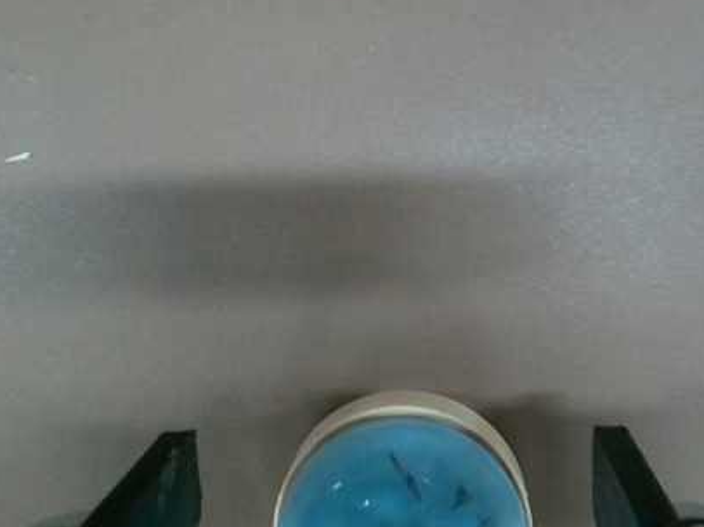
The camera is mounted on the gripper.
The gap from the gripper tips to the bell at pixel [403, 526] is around 0.028 m.
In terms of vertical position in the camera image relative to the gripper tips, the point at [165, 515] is further down.
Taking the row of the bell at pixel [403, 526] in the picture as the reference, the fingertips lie above it.
